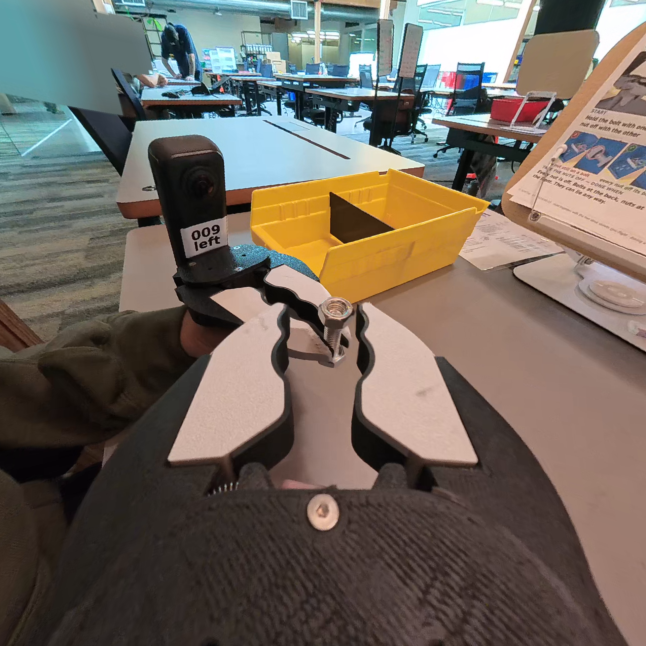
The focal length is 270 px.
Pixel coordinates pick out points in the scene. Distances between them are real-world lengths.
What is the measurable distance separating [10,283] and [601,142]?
2.470 metres

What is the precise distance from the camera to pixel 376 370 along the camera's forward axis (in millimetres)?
87

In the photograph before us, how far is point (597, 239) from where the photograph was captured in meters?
0.297

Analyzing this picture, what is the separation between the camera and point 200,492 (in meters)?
0.056

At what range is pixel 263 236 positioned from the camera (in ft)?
1.340

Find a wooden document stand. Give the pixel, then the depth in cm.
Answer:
(524, 193), 36.3 cm

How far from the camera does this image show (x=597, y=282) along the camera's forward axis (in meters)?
0.410

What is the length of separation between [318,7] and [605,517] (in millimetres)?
7550

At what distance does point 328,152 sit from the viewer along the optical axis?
2.829ft

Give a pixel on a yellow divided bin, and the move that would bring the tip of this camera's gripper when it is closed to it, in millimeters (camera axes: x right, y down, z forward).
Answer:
(367, 255), offset (52, -72, 173)

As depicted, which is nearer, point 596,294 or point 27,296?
point 596,294

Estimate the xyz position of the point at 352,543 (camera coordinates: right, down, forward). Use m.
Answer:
(0.005, 0.038, 0.046)

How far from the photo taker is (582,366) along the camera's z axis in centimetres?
30.5

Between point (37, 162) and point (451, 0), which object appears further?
point (451, 0)

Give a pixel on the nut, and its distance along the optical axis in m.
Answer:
(335, 309), 0.144 m

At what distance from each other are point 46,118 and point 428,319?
665.2 centimetres

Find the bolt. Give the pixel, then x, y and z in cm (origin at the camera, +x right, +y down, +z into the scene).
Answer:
[332,337], at (0.5, 0.8, 14.8)

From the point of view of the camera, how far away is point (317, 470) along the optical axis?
0.220 metres

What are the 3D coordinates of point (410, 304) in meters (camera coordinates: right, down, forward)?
(0.123, -0.025, 0.379)

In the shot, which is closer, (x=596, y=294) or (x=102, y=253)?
(x=596, y=294)

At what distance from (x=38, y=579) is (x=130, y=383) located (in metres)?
0.117
